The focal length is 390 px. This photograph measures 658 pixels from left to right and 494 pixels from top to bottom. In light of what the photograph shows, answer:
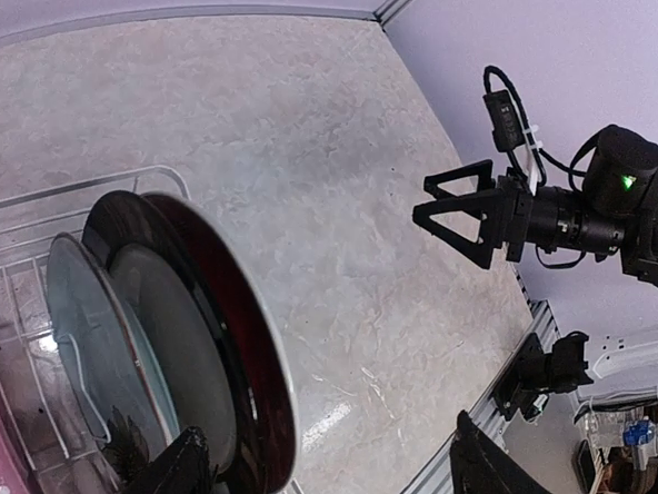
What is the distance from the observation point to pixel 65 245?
19.0 cm

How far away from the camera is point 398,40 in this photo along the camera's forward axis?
2.616 ft

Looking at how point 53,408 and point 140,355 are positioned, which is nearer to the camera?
point 140,355

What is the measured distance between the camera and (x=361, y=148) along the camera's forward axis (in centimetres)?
57.3

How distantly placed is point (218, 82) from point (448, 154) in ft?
1.459

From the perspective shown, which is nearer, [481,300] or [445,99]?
[481,300]

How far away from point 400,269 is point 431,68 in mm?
492

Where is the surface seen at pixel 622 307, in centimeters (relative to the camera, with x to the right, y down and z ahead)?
(60.7, 12.3, 64.8)

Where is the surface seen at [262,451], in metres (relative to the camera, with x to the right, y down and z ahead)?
(-0.031, 0.095, 0.165)

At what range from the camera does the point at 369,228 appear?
0.530 m

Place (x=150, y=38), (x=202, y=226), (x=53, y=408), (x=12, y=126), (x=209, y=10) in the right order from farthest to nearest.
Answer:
1. (x=209, y=10)
2. (x=150, y=38)
3. (x=12, y=126)
4. (x=53, y=408)
5. (x=202, y=226)

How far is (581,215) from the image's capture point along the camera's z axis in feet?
1.018

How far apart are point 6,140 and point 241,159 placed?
27.2 cm

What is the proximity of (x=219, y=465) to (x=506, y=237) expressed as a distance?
27.4 centimetres

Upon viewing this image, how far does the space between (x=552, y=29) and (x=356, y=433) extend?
0.732 m

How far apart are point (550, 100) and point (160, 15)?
2.203 ft

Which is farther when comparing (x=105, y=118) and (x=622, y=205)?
(x=105, y=118)

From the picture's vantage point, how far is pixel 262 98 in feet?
1.623

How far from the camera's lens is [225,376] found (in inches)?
6.48

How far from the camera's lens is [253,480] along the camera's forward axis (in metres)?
0.172

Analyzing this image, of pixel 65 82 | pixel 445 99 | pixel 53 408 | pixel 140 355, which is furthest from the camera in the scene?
pixel 445 99

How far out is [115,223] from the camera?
0.201m

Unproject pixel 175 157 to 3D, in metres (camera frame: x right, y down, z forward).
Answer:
(-0.168, -0.098, 0.401)
